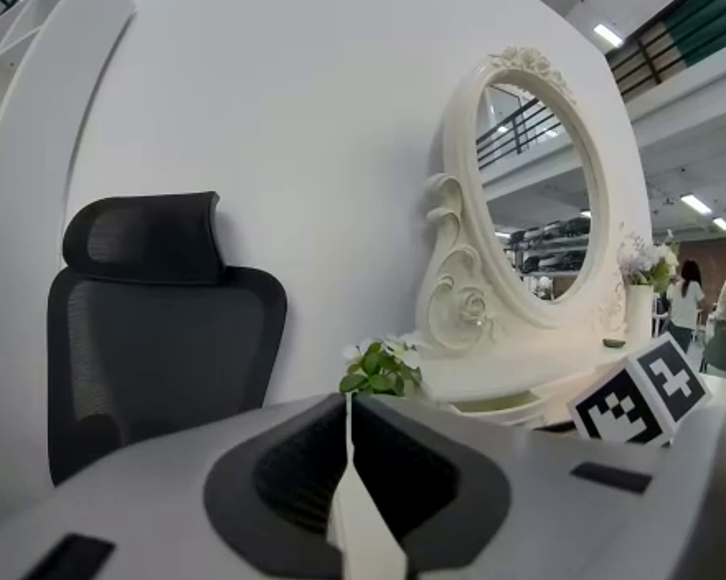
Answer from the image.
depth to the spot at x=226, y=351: 35.4 cm
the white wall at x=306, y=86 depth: 44.2 cm
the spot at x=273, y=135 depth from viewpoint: 44.3 cm
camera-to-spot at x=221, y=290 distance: 37.5 cm
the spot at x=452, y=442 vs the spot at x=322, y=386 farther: the spot at x=322, y=386
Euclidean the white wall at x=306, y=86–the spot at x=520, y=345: 71.9 cm
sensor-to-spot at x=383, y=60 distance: 45.7 cm
